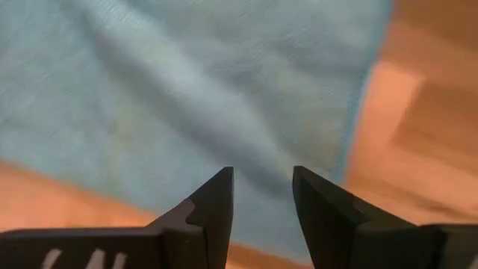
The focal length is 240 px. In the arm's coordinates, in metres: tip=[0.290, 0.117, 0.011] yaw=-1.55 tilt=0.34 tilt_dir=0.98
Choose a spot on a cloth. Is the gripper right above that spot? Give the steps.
Cloth: pixel (161, 90)
Going straight down, the gripper lands at: (274, 163)
Offset right in the image ≈ -0.066 m
Offset up in the image ≈ 0.039 m
Image right, in the arm's axes = (cos(yaw), sin(yaw)) = (cos(-1.55), sin(-1.55)) = (0.021, -1.000)
Image up, in the arm's axes = (-sin(yaw), cos(yaw)) = (1.000, 0.021)
Move = offset right · image right + offset up · image up = -0.066 · (0.021, -1.000) + 0.039 · (1.000, 0.021) = (0.038, 0.067) m
Goal = tip + move = (0.290, 0.117) + (0.038, 0.067) = (0.328, 0.184) m
Distance to move = √(0.038² + 0.067²) = 0.077 m
Lined up (within 0.02 m)? 0.077 ≥ 0.02, so no
